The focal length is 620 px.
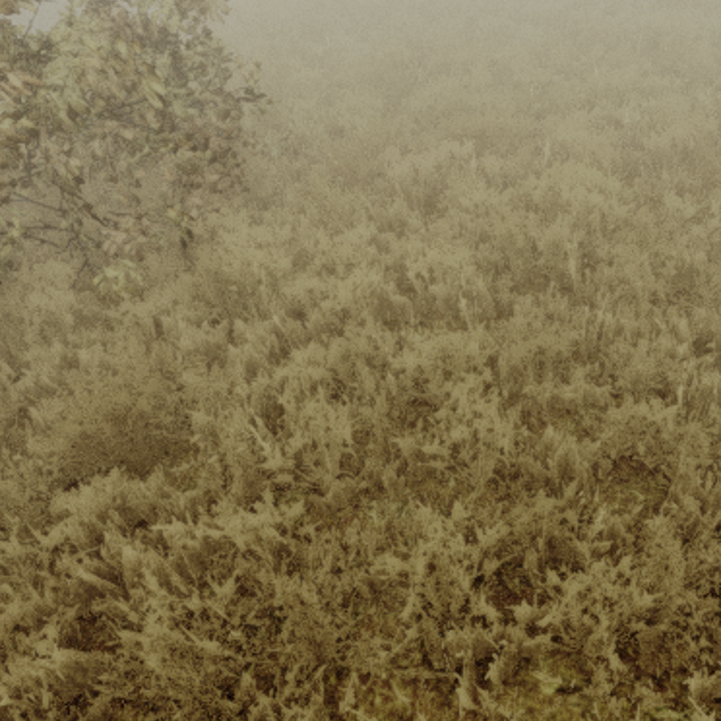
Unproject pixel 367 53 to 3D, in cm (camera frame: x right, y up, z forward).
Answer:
(18, 522, 1058)

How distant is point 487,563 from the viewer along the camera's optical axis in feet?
10.00

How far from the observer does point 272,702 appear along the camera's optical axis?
291cm

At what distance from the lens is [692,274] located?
15.9 feet

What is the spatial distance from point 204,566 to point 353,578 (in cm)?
98

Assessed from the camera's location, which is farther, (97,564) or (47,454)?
(47,454)

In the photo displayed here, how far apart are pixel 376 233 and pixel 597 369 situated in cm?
261

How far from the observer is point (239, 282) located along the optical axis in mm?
5370

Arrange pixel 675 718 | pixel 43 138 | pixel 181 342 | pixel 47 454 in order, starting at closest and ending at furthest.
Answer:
pixel 675 718 < pixel 47 454 < pixel 181 342 < pixel 43 138

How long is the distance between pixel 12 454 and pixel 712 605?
4353 millimetres

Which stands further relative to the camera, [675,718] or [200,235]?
[200,235]

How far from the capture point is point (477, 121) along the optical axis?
7.00 m

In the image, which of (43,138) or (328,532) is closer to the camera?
(328,532)

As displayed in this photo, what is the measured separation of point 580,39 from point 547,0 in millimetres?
2491

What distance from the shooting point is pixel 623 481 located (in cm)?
362

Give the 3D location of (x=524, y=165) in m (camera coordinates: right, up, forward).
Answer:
(1.83, 2.15, 6.60)

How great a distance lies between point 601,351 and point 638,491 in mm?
1228

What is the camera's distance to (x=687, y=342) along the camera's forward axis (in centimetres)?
392

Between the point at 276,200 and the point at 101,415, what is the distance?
3.92 metres

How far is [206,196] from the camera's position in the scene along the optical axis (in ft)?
21.3

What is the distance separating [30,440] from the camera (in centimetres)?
430

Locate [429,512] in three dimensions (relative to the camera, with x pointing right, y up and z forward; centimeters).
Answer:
(40, -84, 344)

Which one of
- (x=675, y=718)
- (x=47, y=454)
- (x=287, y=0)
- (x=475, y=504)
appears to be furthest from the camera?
(x=287, y=0)
